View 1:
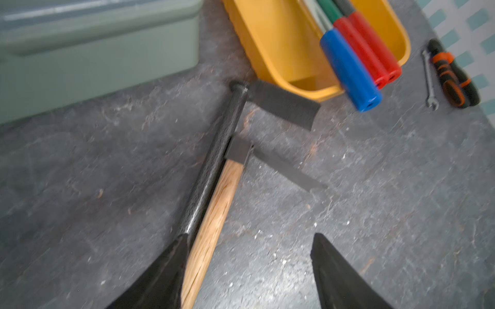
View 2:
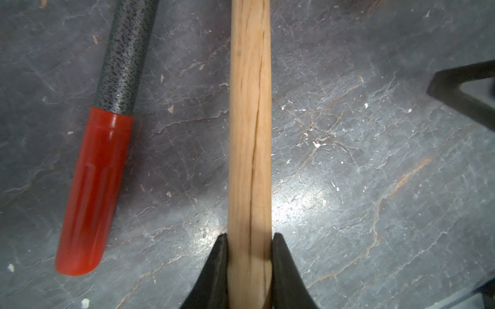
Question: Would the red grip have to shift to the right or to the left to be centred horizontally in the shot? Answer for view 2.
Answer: right

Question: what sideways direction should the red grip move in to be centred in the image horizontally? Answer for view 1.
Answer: left

